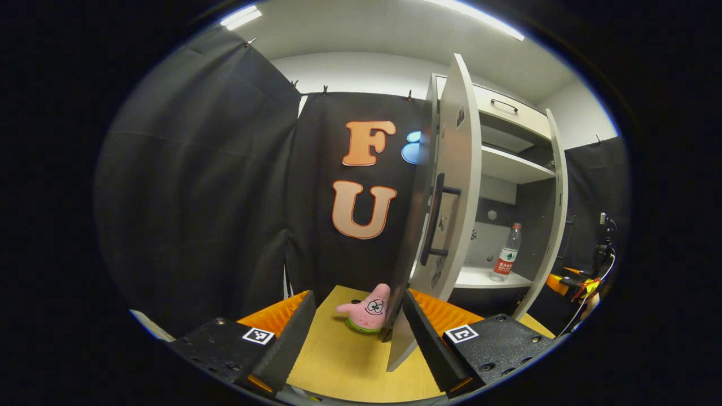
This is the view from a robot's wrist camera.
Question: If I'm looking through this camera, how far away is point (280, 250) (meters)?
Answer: Looks like 0.848 meters.

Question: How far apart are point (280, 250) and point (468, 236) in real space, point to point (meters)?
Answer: I'd say 0.883 meters.

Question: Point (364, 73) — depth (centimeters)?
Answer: Point (364, 73) sits about 94.1 centimeters away.

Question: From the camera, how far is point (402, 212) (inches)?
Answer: I'd say 33.4 inches.

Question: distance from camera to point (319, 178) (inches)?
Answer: Estimated at 36.9 inches.

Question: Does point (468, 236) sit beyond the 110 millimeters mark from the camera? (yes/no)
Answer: Yes

